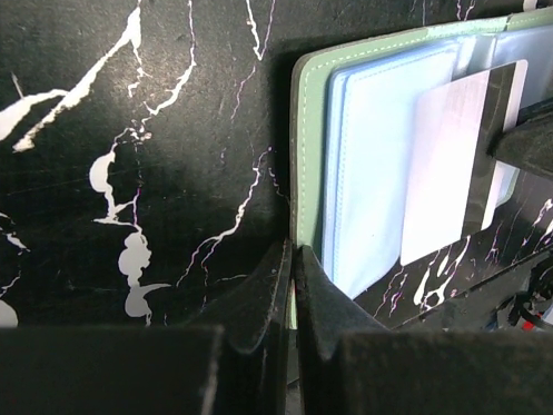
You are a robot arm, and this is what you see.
<question>Does the spot at (x=116, y=8) appear closer to the camera than the pale card at pixel (x=451, y=174) in this picture?</question>
<answer>yes</answer>
<question>Does the spot at (x=284, y=283) appear closer to the camera than the spot at (x=268, y=338) in this picture?</question>
<answer>no</answer>
<question>Does the spot at (x=120, y=40) appear closer to the camera than the spot at (x=306, y=72) in this picture?</question>
<answer>yes</answer>
<question>Does the spot at (x=513, y=156) appear closer to the camera than the spot at (x=510, y=259) in this picture?</question>
<answer>yes</answer>
